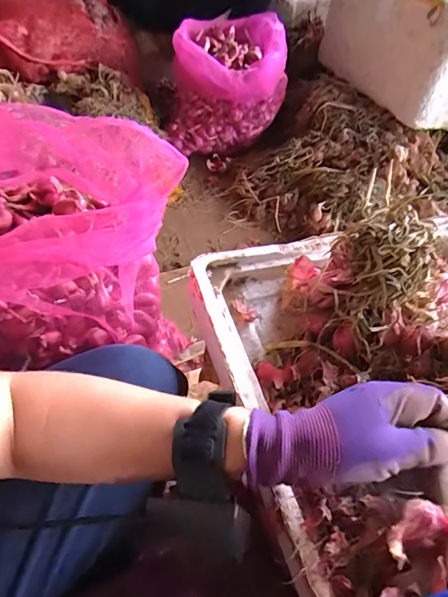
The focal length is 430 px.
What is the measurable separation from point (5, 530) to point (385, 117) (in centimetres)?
128.9

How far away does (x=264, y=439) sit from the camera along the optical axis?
278 mm

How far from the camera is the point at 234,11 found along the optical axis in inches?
54.88

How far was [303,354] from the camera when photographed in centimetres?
43.7

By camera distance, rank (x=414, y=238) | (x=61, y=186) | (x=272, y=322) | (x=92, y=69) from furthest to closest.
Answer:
(x=92, y=69) → (x=61, y=186) → (x=272, y=322) → (x=414, y=238)

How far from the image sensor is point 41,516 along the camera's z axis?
0.344 metres

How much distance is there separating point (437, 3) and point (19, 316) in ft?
3.911

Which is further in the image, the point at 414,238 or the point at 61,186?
the point at 61,186

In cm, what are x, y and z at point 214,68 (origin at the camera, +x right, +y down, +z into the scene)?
(-2.5, -59.9, 111.8)

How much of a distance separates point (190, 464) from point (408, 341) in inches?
10.01

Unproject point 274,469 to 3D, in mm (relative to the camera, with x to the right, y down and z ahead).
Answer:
(33, 113, 279)

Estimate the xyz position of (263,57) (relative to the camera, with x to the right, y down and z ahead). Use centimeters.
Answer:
(10.6, -65.2, 116.1)

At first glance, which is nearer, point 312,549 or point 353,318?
point 312,549

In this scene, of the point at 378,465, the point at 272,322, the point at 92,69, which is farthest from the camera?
the point at 92,69

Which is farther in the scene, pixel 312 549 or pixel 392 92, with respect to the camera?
pixel 392 92

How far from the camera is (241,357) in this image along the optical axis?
43.3 centimetres

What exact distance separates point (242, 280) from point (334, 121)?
90.5 centimetres

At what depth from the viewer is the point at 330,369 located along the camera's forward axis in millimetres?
417

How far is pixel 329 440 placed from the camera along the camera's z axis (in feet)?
0.889

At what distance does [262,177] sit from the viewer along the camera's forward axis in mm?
1206

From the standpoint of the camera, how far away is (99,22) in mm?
1268

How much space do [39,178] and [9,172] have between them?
34 mm

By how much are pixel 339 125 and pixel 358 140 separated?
69mm
